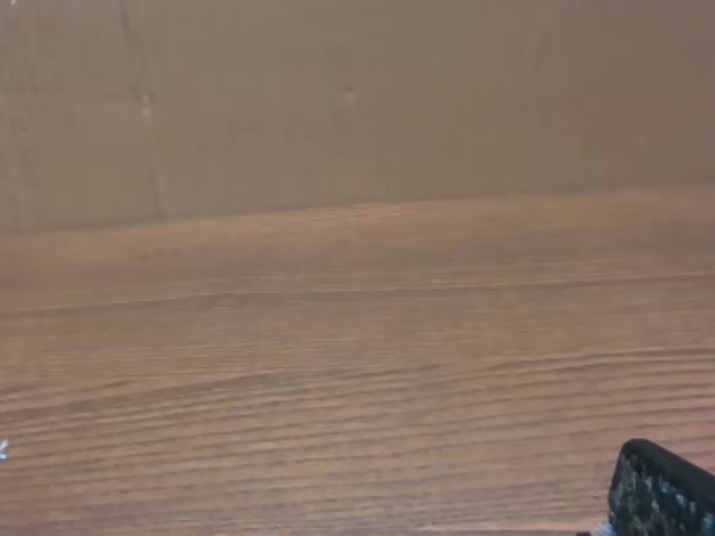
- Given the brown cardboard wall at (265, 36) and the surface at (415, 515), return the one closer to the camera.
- The surface at (415, 515).
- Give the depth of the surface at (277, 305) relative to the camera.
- Around 48.2 cm.
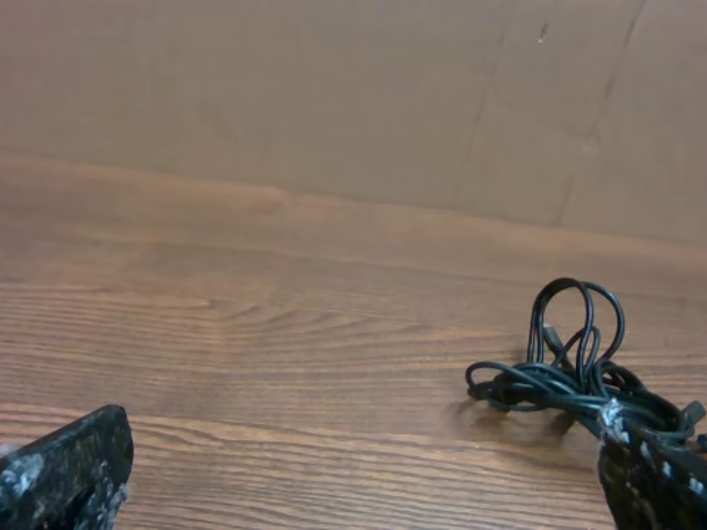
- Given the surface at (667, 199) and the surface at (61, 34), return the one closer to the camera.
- The surface at (61, 34).
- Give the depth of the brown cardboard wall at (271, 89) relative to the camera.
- Around 56.1 cm.
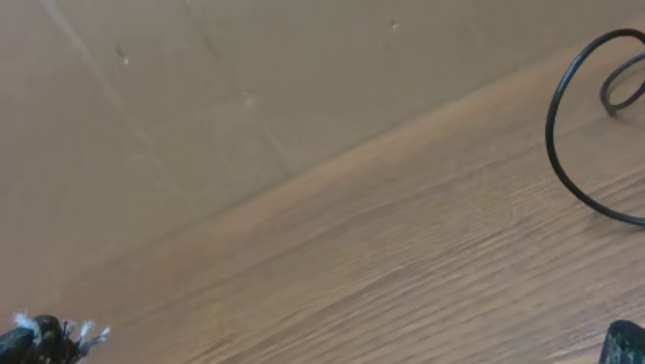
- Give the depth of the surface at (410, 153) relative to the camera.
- Around 56.2 cm.
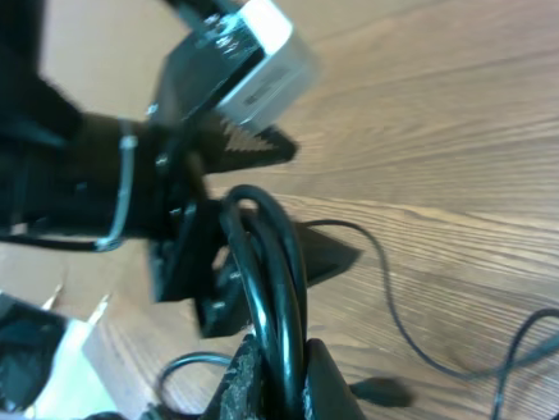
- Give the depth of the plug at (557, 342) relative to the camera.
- Around 30.9 cm.
